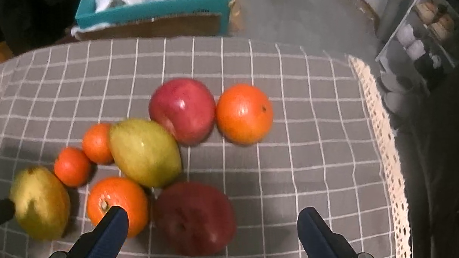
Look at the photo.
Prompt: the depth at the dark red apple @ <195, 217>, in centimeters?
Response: 18.5

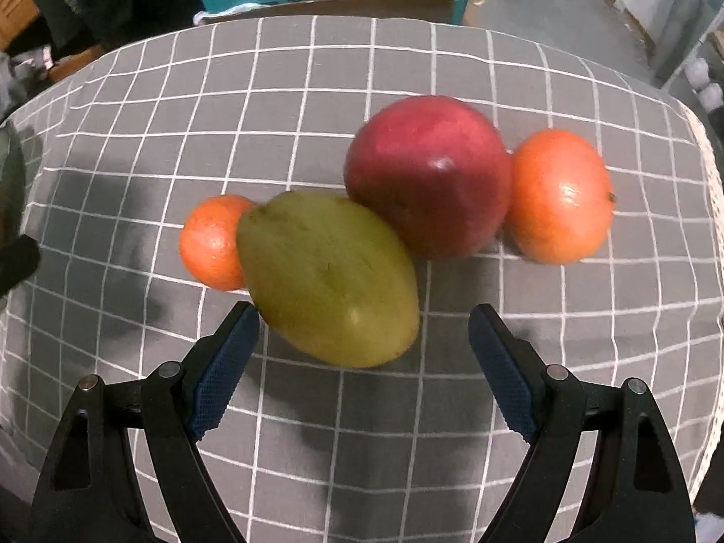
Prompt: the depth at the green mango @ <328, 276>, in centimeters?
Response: 9.3

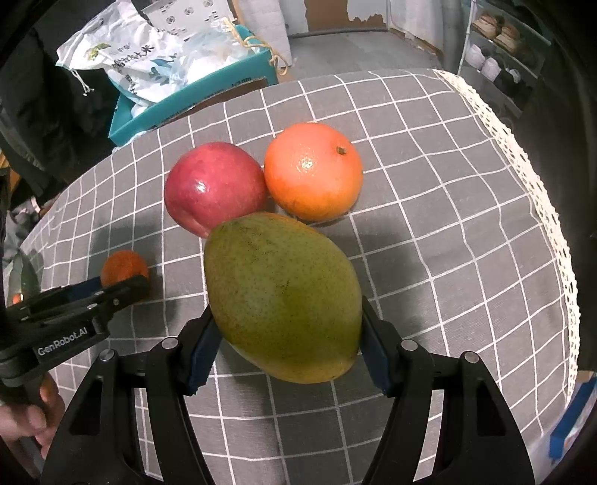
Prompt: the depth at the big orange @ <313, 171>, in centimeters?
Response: 12.5

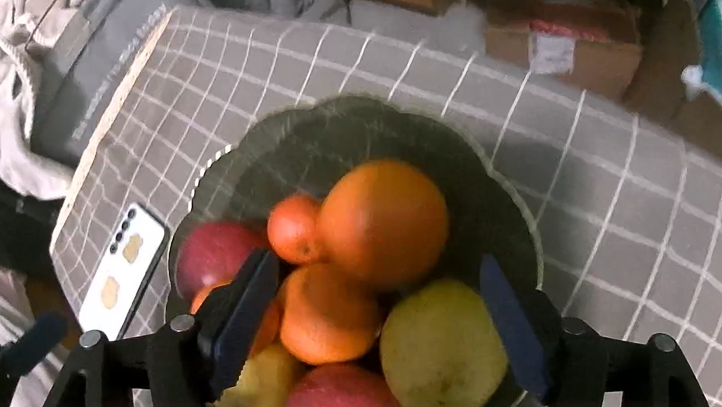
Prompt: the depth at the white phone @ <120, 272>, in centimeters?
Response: 26.5

